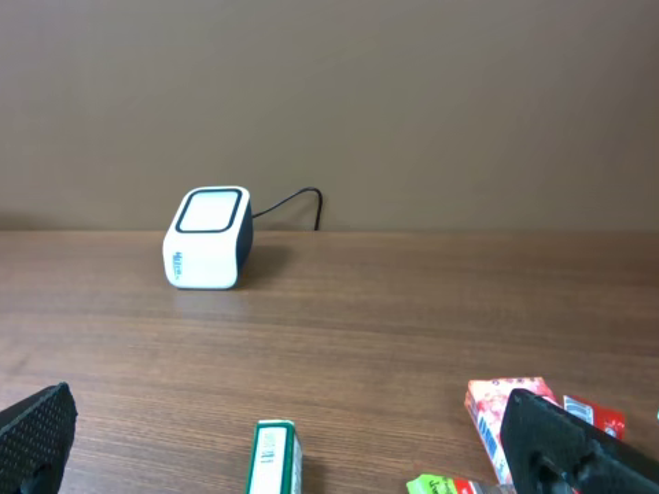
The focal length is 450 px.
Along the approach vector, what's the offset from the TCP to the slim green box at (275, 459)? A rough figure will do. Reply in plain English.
The slim green box at (275, 459): 116 mm.
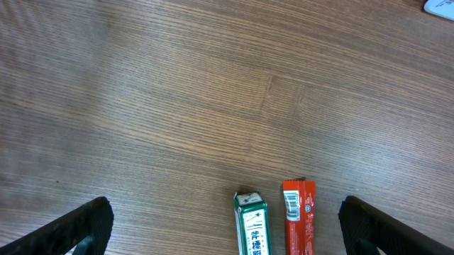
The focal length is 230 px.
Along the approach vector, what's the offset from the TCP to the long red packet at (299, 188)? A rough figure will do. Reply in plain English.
The long red packet at (299, 188): 123 mm.
